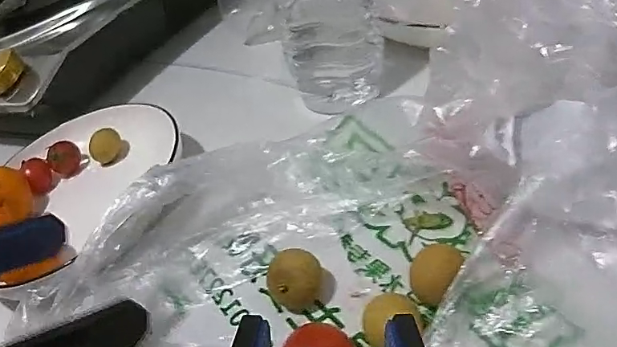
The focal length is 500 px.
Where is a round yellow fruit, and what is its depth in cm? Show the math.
Position in the image: (294, 276)
Edges: (294, 248), (294, 310)
Span in pixels = 310 - 248 = 62 px
Physical span ≈ 2.7 cm
Distance from the camera = focal length * physical span / span in pixels = 500 * 2.7 / 62 = 21.8 cm
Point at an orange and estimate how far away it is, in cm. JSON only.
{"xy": [1, 193], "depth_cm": 28.1}
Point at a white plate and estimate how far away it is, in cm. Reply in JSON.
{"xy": [81, 200], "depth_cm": 31.3}
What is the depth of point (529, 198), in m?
0.189
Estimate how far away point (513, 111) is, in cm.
20.4
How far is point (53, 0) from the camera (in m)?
0.442
